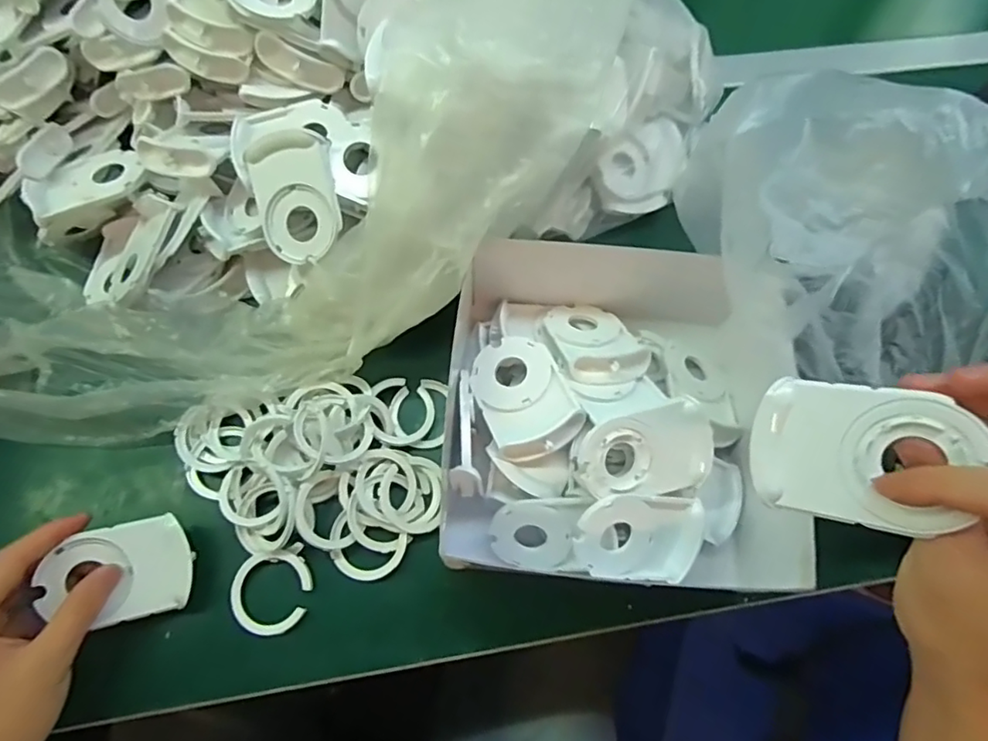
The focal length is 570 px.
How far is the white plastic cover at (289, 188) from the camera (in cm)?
38.4
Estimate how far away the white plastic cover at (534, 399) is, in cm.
37.1
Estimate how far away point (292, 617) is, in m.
0.36
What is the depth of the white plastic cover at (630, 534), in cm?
35.4
